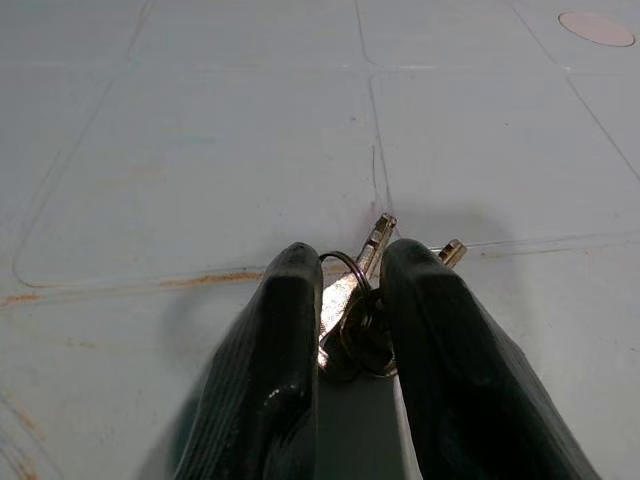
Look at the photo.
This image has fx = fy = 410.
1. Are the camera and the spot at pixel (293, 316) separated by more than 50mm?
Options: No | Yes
Yes
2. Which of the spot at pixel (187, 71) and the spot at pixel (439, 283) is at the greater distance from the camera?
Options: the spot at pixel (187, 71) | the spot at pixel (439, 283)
the spot at pixel (187, 71)
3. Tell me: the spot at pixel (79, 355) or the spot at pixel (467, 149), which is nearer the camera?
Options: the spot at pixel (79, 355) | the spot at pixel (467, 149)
the spot at pixel (79, 355)
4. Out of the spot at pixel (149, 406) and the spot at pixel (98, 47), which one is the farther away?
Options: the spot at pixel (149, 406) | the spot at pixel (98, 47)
the spot at pixel (98, 47)
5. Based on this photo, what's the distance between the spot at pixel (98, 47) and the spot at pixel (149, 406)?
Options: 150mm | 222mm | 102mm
150mm
